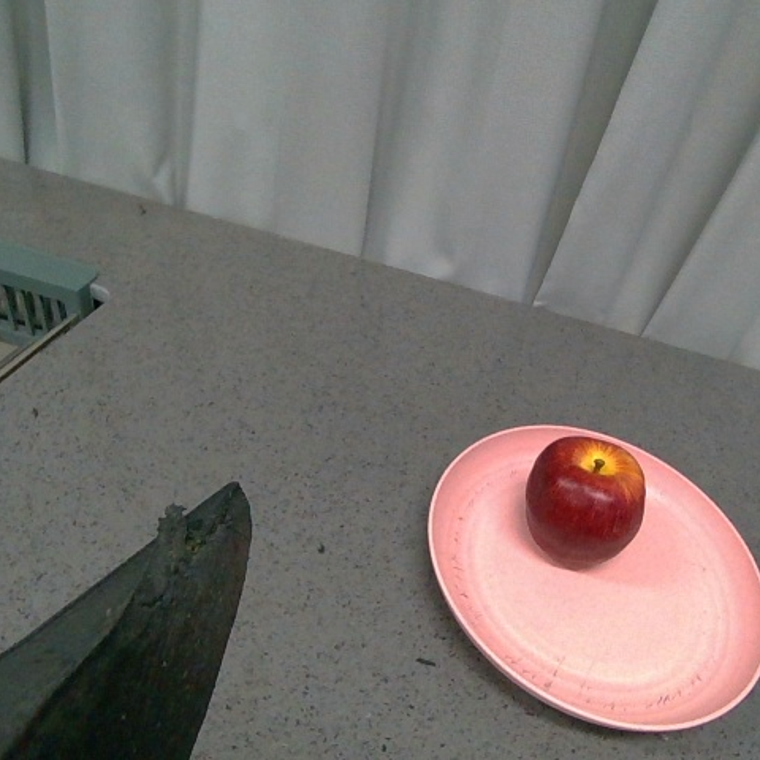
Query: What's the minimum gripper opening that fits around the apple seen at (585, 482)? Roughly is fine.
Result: 3 in
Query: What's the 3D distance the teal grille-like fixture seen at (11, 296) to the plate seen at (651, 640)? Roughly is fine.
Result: 24 in
